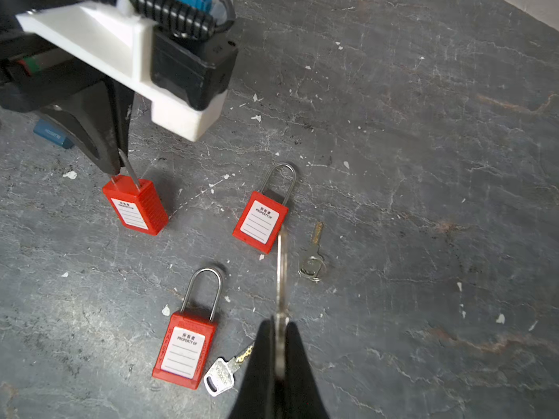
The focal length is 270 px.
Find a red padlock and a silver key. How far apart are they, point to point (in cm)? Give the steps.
Red padlock: at (185, 348), depth ~ 22.1 cm
Silver key: at (219, 376), depth ~ 23.4 cm
Difference in the image plane ~ 4.0 cm
Depth difference = 23.4 - 22.1 = 1.3 cm
Straight-line distance = sqrt(difference in the image plane**2 + depth difference**2) = sqrt(4.0**2 + 1.3**2) = 4.2 cm
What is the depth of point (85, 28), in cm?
12.9
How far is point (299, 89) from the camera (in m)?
0.317
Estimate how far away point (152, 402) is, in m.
0.226
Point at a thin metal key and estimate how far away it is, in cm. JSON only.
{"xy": [311, 265], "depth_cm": 26.2}
